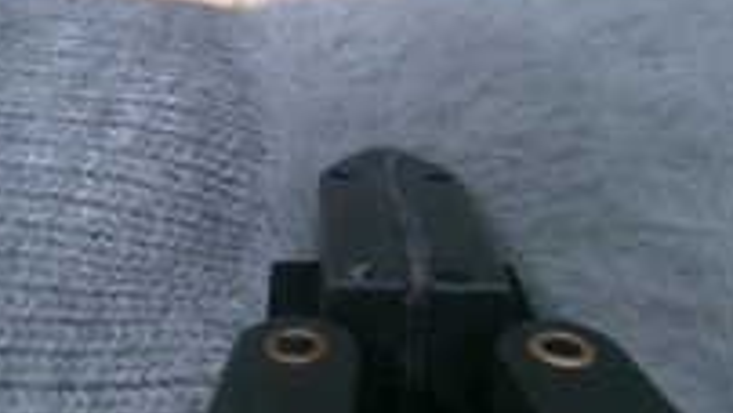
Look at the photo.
- Measure how far the spot at pixel 9,153 and the grey mitten at 9,230 are from each other. Round it.
- 1 centimetre
- Of the grey mitten at 9,230 and the spot at pixel 273,403, which sits deeper in the scene?
- the grey mitten at 9,230
- Is the spot at pixel 186,248 or is the spot at pixel 437,360 the farther one from the camera?
- the spot at pixel 186,248
- From the camera's point of view, is the spot at pixel 9,153 more than 5 centimetres away?
- yes
- I'd like the distance from the camera to the spot at pixel 448,92. Round it.
- 12 centimetres
- Need depth of the spot at pixel 1,219 from the camera. Round it.
- 10 centimetres
- what depth is the spot at pixel 67,146 at
Round it.
- 10 centimetres
